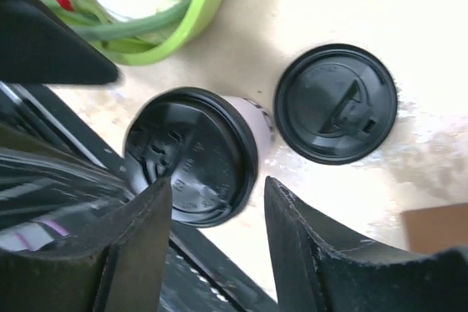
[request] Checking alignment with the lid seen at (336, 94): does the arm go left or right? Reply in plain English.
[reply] To reach the lid seen at (336, 94), the hand has to go right.
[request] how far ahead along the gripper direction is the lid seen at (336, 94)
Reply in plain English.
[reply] Looking down the gripper's axis, the fingertips are behind the lid seen at (336, 94) by 11.5 centimeters.
